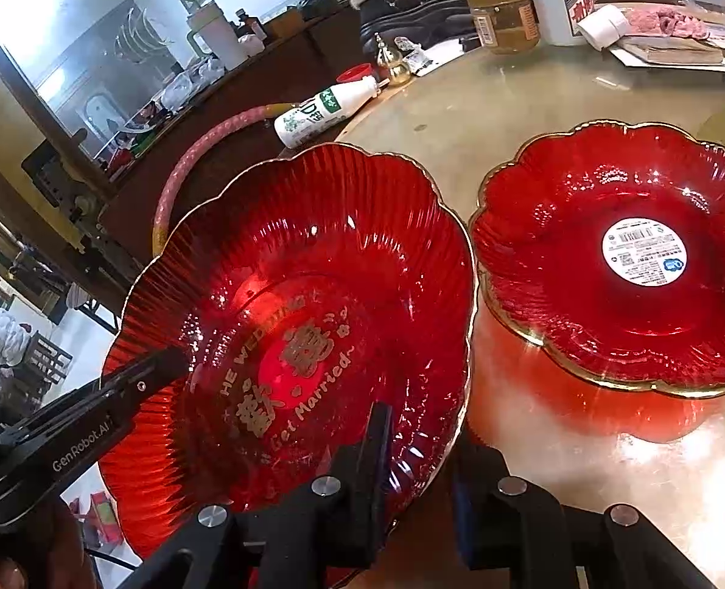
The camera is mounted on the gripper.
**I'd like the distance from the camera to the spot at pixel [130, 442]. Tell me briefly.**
Estimated at 6.4 in.

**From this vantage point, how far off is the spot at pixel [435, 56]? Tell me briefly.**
About 18.4 in from the camera.

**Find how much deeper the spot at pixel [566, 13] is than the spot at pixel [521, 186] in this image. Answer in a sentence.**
The spot at pixel [566, 13] is 4.0 in farther back.

